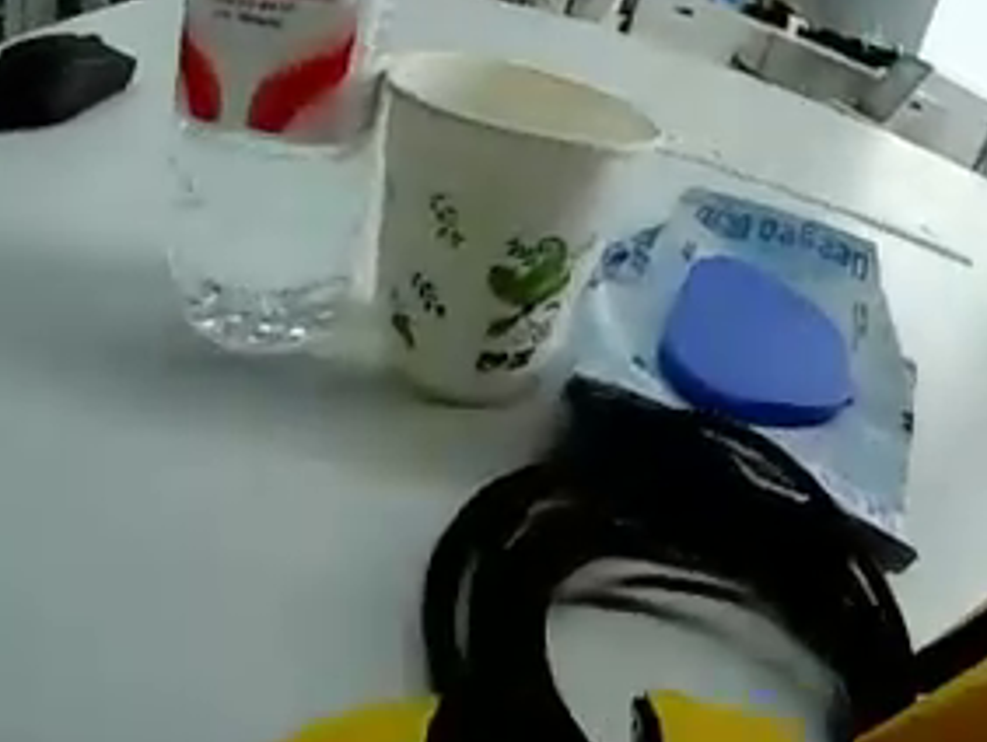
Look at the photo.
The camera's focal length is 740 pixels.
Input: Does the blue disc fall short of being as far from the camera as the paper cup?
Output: no
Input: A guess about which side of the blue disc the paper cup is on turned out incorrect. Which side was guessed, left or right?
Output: right
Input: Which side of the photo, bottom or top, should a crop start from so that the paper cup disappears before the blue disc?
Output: top
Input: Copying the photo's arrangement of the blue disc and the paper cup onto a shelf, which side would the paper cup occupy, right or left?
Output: left
